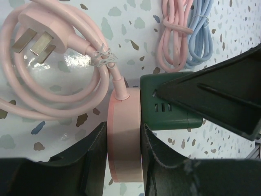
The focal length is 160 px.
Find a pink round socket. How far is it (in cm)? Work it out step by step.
Pixel: (124, 122)
Edges: (123, 100), (125, 182)
Size in pixels = √((125 − 123)² + (182 − 100)²) = 82 px
Actual size ≈ 7.4 cm
Distance from the camera = focal length × actual size / size in pixels = 160 × 7.4 / 82 = 14.4 cm
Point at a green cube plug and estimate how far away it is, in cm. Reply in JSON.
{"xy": [163, 102], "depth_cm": 14.9}
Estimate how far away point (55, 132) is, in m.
0.174
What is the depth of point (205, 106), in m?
0.131
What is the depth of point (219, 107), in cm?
12.6
